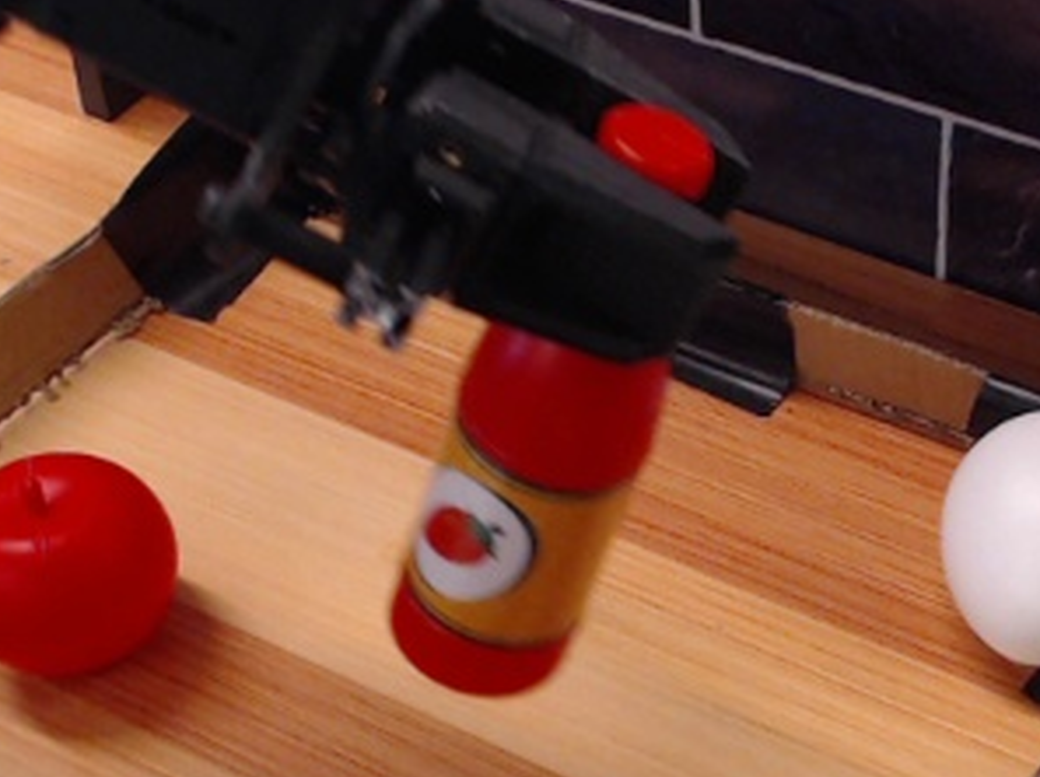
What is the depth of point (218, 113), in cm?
30.2
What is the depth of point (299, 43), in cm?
29.5
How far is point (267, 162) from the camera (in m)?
0.273
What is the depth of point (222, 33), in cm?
29.4
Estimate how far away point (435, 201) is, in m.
0.292
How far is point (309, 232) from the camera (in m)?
0.276
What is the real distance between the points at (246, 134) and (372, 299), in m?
0.044
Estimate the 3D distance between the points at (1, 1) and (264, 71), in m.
0.036
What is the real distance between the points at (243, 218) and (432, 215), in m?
0.028
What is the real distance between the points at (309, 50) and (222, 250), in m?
0.038
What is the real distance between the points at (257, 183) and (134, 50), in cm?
4.2
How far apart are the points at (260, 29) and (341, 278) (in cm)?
4.2
